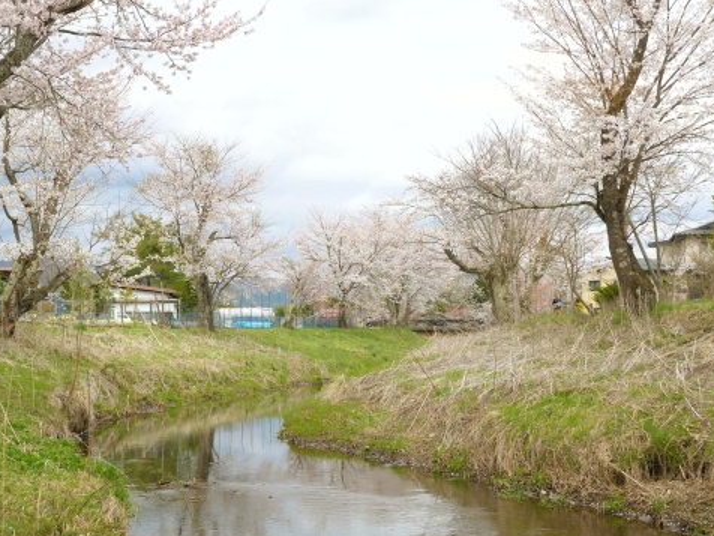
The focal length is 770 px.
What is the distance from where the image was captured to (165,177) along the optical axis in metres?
35.3

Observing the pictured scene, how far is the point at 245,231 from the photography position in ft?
123

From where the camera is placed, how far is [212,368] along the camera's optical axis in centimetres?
2398

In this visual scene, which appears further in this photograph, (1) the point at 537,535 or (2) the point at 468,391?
(2) the point at 468,391

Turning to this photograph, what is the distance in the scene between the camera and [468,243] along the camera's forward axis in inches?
1217

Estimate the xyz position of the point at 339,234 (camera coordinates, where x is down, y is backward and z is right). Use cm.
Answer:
(-207, -4851, -110)

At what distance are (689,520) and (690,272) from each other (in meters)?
35.7

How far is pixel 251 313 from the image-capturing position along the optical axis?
52.1m

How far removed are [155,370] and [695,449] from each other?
15.2m

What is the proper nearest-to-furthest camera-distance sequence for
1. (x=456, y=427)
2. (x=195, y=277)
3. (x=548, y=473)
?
1. (x=548, y=473)
2. (x=456, y=427)
3. (x=195, y=277)

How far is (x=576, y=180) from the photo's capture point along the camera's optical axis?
18077mm

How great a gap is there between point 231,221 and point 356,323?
1840 centimetres

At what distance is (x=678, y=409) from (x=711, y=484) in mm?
1307

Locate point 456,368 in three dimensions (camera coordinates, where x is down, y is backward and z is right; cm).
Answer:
(206, -1599, 203)

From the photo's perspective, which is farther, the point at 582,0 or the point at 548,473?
the point at 582,0

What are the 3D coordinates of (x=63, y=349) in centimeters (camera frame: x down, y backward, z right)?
(203, -1888, -732)

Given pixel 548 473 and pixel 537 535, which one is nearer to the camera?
pixel 537 535

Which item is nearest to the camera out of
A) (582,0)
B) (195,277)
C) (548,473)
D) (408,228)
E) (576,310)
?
(548,473)

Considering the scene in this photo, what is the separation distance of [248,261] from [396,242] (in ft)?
46.9

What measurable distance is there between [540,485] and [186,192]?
26847 millimetres

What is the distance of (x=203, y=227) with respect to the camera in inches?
1370

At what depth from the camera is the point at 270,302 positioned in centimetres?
4914

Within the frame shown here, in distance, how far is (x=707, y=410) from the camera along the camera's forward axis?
1014cm
